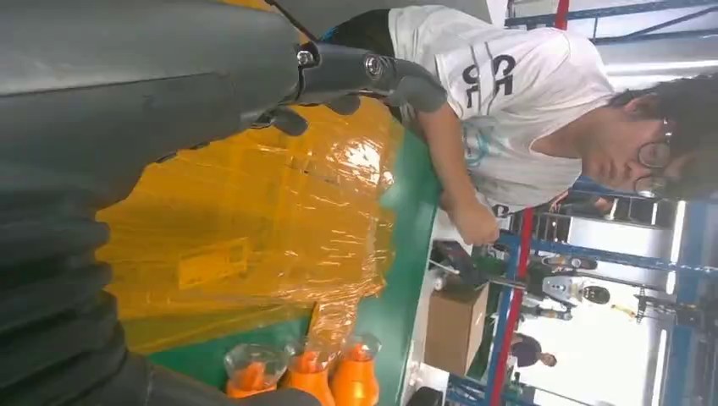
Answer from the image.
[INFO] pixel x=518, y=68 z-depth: 0.669 metres
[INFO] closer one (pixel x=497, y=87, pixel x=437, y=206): pixel x=497, y=87
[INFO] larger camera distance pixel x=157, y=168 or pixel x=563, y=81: pixel x=563, y=81
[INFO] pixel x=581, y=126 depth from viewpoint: 0.699 metres
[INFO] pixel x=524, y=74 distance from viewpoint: 0.671 metres
